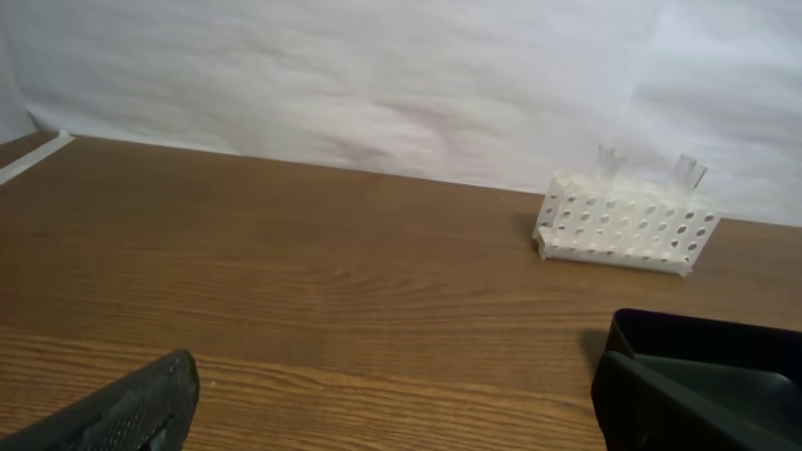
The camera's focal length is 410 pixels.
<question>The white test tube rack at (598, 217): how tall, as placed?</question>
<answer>Its top is 4.0 inches up.</answer>
